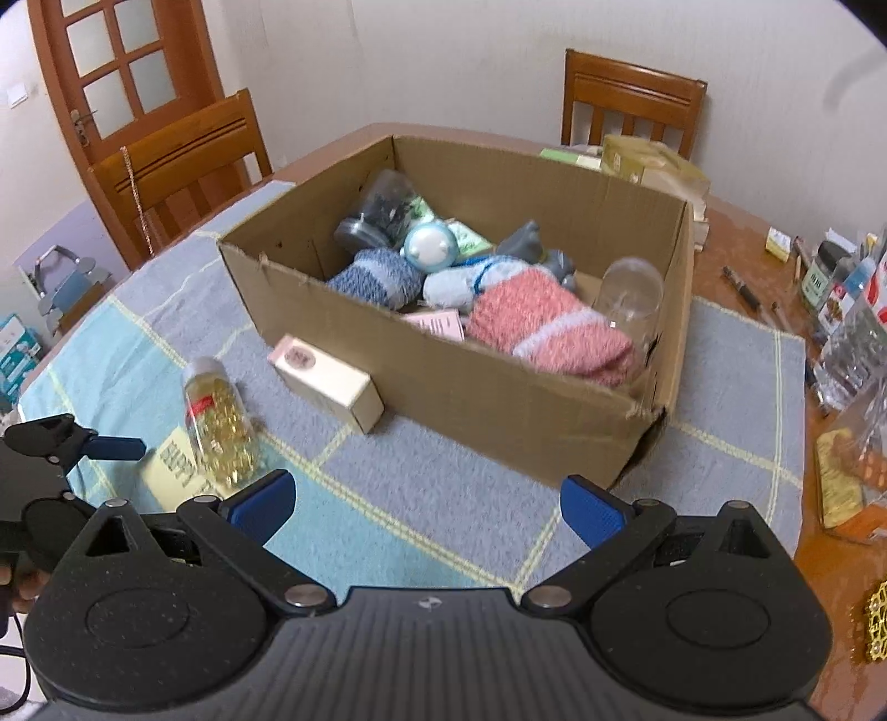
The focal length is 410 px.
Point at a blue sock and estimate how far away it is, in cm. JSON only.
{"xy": [377, 278], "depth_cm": 31.3}
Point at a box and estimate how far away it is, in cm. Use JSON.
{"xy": [658, 164], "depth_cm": 34.7}
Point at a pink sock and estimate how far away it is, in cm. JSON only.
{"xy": [549, 328], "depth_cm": 20.4}
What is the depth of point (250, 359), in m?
0.323
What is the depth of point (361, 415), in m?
0.256
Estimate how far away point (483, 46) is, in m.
0.921
